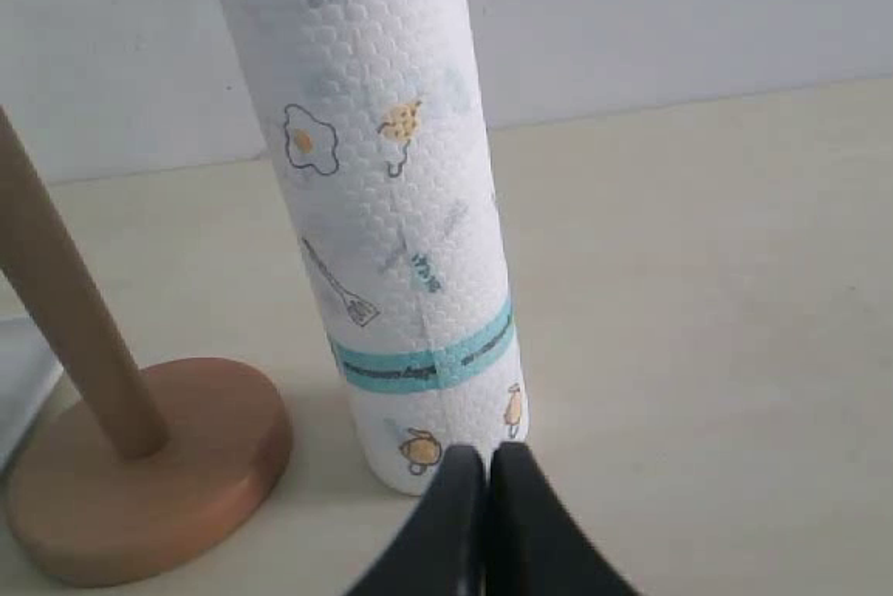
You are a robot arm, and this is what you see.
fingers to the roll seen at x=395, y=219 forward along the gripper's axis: 16 centimeters
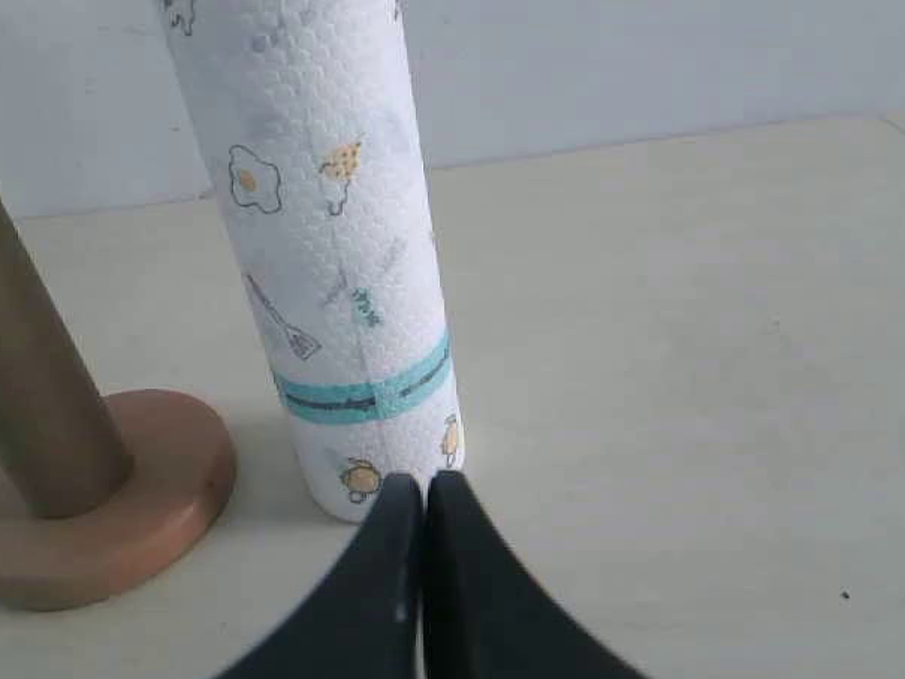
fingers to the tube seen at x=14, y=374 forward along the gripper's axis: 19 centimeters
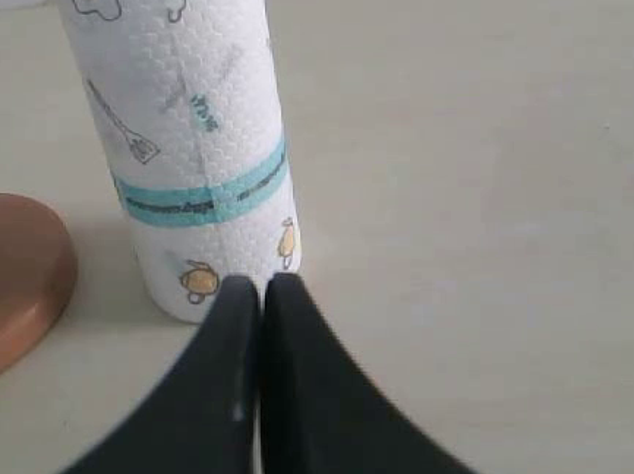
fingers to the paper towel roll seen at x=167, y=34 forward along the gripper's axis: 16 centimeters
